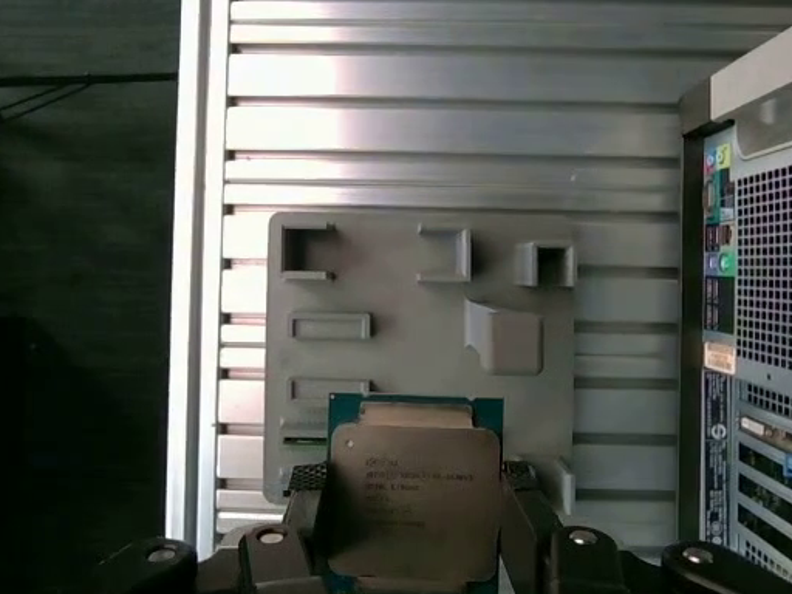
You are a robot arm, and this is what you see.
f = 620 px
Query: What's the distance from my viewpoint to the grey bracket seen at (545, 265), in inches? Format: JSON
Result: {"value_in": 16.5}
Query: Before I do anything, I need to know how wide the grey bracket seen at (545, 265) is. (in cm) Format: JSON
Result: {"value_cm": 4.0}
